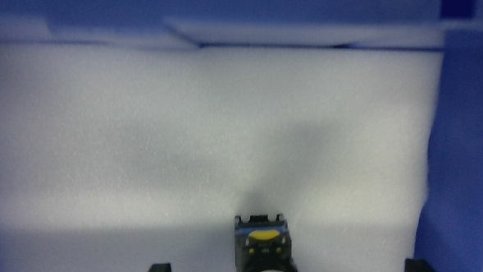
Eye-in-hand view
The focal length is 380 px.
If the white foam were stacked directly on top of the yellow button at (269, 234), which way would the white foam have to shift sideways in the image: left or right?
Right
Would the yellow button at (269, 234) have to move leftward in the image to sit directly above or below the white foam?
Yes
